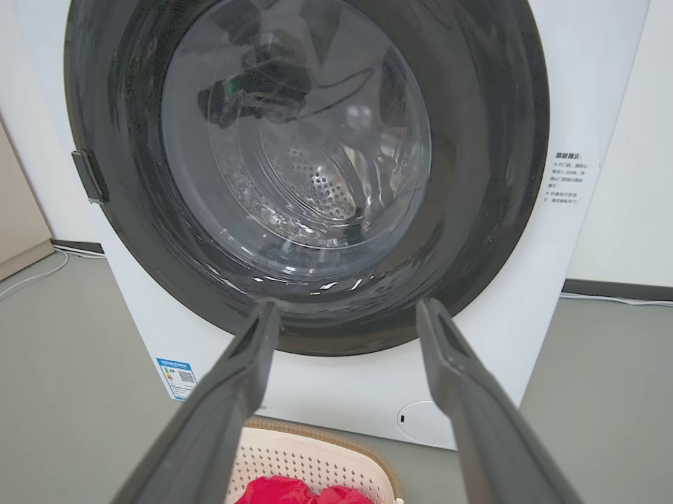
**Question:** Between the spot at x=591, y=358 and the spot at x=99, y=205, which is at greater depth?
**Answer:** the spot at x=591, y=358

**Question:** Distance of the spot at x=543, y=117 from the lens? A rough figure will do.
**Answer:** 266 mm

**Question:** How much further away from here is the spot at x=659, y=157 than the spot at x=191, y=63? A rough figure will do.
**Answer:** 271 mm

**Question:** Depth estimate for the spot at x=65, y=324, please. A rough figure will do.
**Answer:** 922 mm

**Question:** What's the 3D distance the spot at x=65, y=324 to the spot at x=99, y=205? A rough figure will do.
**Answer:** 691 mm

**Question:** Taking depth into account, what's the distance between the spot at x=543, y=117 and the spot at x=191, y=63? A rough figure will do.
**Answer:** 332 mm

